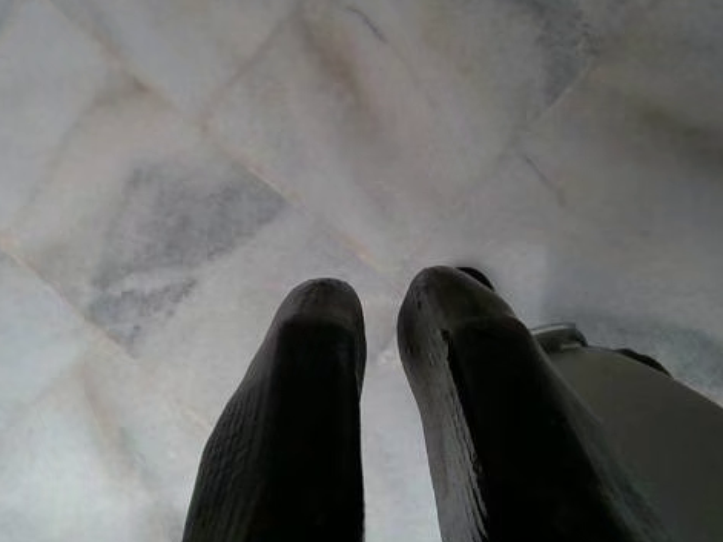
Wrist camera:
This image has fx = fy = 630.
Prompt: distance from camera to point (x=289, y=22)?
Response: The camera is 27.2 inches from point (x=289, y=22).

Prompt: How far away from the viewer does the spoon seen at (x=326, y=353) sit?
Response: I can't spot any spoon.

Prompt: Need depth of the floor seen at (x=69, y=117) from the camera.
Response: 28.4 inches, roughly.

